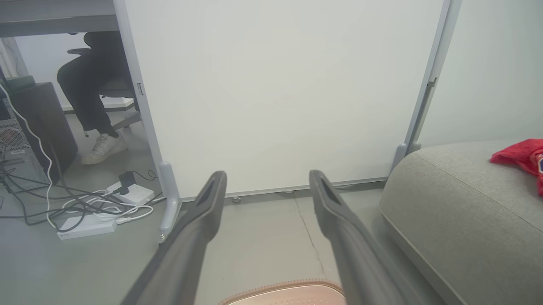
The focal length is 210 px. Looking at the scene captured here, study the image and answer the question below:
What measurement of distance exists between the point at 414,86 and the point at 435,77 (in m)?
0.090

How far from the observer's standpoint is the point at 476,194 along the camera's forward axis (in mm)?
401

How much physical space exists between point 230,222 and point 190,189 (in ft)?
0.639

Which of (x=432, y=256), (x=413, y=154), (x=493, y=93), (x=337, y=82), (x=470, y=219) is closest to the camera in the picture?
(x=470, y=219)

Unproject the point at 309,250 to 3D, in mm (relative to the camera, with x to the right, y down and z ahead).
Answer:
(127, 332, 664)

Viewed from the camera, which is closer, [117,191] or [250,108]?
[250,108]

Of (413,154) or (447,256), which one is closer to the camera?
(447,256)

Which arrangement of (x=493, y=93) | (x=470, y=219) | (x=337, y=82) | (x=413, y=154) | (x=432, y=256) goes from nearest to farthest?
(x=470, y=219) < (x=432, y=256) < (x=413, y=154) < (x=337, y=82) < (x=493, y=93)

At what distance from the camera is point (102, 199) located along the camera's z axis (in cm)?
85.5

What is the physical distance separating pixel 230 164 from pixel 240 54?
0.374m

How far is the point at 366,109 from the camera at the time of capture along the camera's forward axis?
76.1 cm

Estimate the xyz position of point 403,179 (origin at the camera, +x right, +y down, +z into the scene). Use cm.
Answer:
(37.3, 9.0, 57.3)

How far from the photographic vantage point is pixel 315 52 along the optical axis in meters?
0.632

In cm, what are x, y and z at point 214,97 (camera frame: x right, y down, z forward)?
(-16.8, -15.4, 63.8)

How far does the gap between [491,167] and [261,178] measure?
656 millimetres

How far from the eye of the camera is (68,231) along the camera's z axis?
2.309 feet

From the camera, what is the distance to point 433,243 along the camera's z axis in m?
0.475

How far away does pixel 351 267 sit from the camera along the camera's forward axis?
58mm

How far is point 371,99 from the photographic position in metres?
0.746

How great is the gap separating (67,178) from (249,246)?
109.6 centimetres

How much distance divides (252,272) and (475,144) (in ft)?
2.396

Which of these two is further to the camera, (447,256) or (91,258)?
(91,258)

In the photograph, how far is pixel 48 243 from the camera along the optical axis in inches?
26.74
